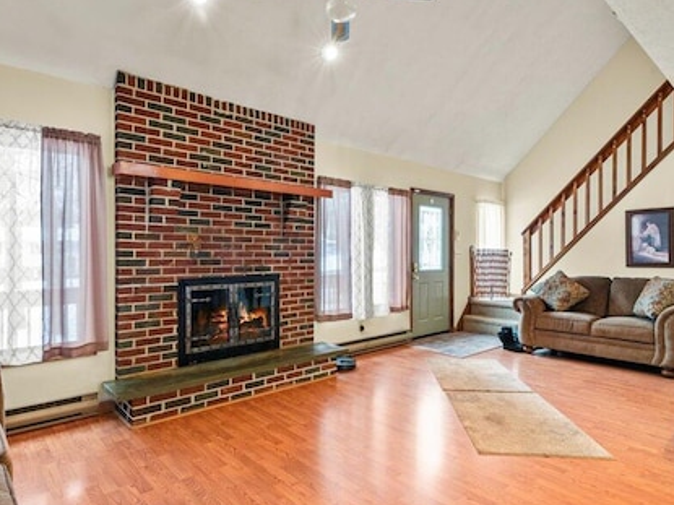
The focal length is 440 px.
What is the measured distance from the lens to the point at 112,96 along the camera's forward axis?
11.0 ft

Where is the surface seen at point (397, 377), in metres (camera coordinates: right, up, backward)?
(0.58, -1.23, -4.35)

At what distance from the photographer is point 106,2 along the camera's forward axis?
2.87 meters

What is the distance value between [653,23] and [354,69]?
8.13 ft

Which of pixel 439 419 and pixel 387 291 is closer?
pixel 439 419

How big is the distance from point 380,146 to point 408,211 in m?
0.96

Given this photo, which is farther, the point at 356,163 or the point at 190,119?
the point at 356,163

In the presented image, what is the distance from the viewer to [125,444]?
2.81 m

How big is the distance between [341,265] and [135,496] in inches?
126

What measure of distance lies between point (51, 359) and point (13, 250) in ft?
2.63

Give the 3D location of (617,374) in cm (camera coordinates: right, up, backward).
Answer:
(285, -123, -457)

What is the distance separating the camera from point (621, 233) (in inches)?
226

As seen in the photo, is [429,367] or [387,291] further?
[387,291]

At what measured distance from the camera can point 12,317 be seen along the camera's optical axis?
2.91 metres

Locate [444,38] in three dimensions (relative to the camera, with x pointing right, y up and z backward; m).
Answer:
(1.06, 2.13, -4.38)

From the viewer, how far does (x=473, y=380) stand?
425 cm

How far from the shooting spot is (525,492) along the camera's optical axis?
2.31 m

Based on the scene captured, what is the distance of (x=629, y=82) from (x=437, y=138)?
276cm

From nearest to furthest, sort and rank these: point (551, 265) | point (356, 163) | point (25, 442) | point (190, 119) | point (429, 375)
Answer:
point (25, 442), point (190, 119), point (429, 375), point (356, 163), point (551, 265)

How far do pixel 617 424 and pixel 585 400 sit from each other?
52cm

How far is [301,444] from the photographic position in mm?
2839

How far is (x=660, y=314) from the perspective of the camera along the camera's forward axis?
4551 mm

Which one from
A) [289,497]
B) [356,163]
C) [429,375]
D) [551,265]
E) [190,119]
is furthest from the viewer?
[551,265]
